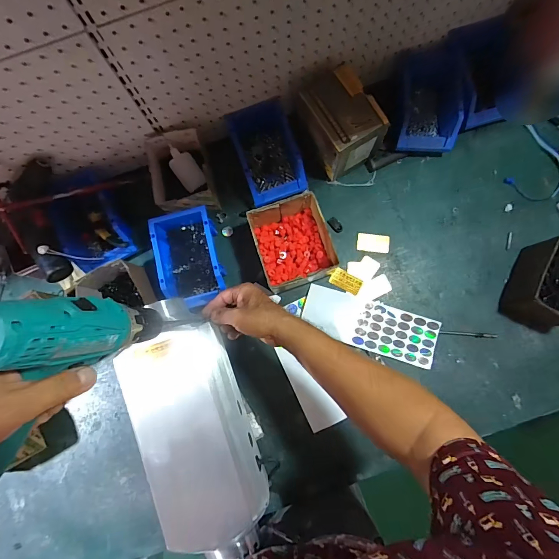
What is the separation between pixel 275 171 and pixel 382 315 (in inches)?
14.70

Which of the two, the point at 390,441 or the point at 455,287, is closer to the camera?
the point at 390,441

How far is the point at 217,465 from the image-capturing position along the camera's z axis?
1.473 feet

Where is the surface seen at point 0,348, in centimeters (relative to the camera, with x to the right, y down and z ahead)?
(-18.5, 4.5, 21.9)

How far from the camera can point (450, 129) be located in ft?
2.12

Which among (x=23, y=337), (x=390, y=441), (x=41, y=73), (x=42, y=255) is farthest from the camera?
(x=42, y=255)

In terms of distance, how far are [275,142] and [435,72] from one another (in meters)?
0.35

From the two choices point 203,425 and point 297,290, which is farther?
point 297,290

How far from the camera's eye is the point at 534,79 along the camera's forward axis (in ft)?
2.10

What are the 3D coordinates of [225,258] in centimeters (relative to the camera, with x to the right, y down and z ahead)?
(-11.4, -4.5, 69.3)

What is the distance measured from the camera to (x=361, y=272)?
67.1 centimetres

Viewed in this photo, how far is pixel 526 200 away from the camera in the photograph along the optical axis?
66.0cm

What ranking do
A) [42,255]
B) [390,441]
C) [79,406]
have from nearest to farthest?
[390,441]
[42,255]
[79,406]

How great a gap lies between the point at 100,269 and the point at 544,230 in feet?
2.86

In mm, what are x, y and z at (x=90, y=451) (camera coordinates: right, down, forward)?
(-370, 337, 646)

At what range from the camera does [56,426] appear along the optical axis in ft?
2.15

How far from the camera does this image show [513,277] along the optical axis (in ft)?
2.10

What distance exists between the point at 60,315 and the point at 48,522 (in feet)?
2.11

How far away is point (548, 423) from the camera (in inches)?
50.00

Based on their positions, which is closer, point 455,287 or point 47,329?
point 47,329

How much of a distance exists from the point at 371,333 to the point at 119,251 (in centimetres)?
52.8

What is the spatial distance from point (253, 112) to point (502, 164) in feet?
1.71

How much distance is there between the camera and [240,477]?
1.456ft
